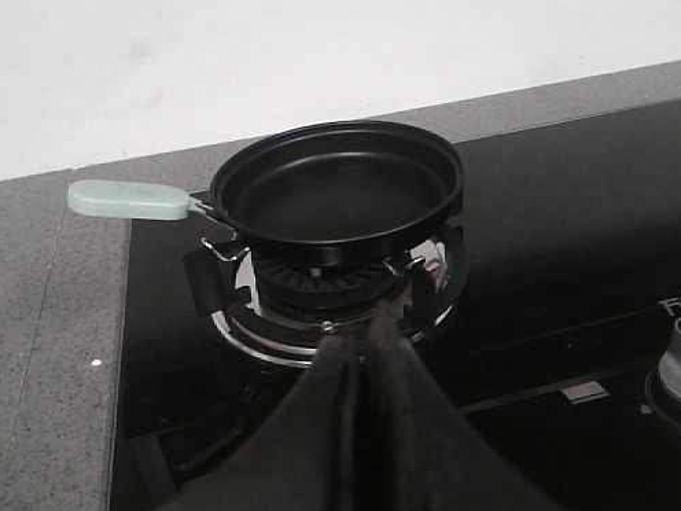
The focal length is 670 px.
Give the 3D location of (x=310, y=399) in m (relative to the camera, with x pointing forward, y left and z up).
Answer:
(0.096, 0.004, -0.020)

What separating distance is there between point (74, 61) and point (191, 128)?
120 millimetres

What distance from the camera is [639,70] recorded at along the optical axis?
74.8 centimetres

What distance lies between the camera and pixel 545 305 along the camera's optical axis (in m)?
0.441

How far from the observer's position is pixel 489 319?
43.6cm

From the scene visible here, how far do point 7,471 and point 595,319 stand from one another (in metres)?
0.355

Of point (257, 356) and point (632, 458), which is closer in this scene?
point (632, 458)

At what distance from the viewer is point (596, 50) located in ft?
2.405

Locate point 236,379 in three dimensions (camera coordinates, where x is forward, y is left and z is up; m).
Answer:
(0.417, 0.063, -0.075)

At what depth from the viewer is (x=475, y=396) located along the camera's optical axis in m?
0.386

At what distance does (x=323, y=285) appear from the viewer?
42.5cm

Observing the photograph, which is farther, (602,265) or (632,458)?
(602,265)

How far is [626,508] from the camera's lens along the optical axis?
32.2 centimetres

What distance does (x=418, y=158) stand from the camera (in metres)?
0.475

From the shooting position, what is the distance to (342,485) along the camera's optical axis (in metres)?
0.079

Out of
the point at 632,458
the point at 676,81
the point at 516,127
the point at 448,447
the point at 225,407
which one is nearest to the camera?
the point at 448,447

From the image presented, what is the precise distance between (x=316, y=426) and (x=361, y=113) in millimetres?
650

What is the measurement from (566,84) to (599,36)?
0.061 m

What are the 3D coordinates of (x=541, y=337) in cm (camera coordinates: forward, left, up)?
(41.9, -12.6, -5.1)

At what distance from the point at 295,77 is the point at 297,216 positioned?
0.271 meters

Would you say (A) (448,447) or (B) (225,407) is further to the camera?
(B) (225,407)

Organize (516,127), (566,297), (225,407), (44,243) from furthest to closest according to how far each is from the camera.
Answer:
1. (516,127)
2. (44,243)
3. (566,297)
4. (225,407)

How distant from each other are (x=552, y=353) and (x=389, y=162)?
0.178 meters
